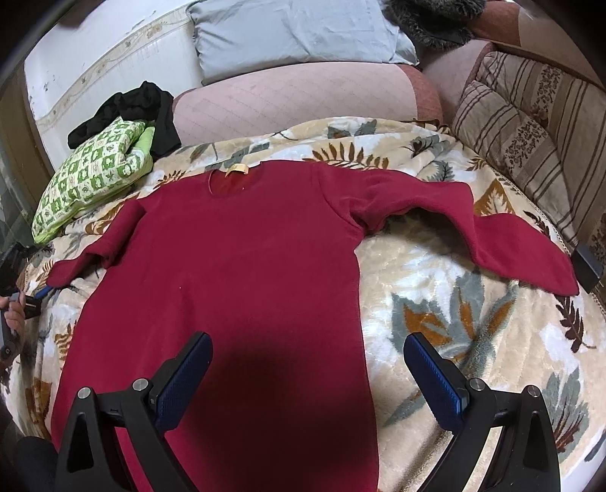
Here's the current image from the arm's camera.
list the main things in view red long-sleeved top, patterned blanket, pillows, cushions, dark cloth, gripper fingers
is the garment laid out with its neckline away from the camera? Yes, the neckline is at the far end of the garment.
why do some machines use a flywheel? A flywheel stores rotational energy and helps keep the machine's speed steady.
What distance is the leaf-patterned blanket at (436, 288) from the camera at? 193 millimetres
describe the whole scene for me A long-sleeved garment is spread out on a bed or sofa covered with a leaf-print blanket. Pillows and cushions are piled along the back and right, with a green and white one and some dark cloth on the left. Two black gripper arms with blue pads reach in from the bottom, and part of a hand and another dark device show at the left edge.
